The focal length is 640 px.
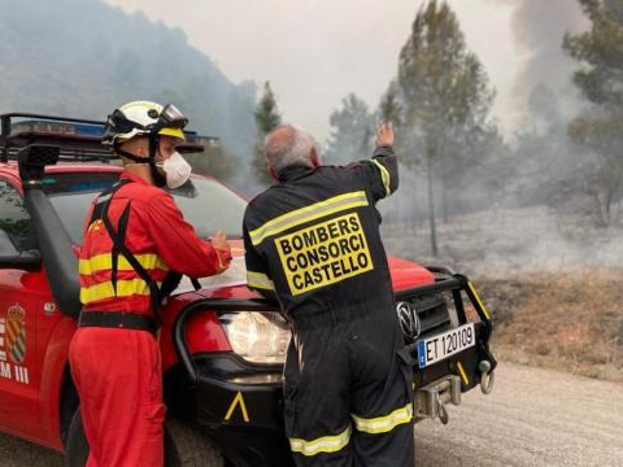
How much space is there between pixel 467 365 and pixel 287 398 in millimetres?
1136

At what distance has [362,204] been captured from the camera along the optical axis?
2.40 metres

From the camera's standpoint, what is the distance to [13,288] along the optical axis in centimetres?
302

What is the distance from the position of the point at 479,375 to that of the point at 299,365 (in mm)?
1227

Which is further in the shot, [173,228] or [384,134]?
[384,134]

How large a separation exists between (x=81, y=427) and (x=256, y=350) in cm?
80

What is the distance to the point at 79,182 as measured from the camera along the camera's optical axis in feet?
10.9

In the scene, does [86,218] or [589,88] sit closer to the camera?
[86,218]

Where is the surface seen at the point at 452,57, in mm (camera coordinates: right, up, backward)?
(4066, 5076, -18454)

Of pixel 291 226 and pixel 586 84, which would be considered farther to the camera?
pixel 586 84

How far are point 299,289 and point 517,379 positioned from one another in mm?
4097

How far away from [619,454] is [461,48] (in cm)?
1661

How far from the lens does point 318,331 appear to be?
2.27 m

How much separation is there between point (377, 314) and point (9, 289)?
1.79m

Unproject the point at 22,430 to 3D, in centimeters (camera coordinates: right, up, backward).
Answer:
(-136, -92, -306)

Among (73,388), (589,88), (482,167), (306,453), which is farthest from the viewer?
(482,167)

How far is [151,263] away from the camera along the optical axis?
7.86 feet

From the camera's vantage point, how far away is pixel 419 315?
2.95 meters

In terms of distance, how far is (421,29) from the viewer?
19.2 m

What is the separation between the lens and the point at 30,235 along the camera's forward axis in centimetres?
310

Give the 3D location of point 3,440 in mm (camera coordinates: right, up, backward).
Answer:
(-1932, -1299, -4092)

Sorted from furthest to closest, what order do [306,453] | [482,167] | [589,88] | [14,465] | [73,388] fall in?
[482,167] > [589,88] > [14,465] > [73,388] > [306,453]

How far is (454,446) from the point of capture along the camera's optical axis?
382cm
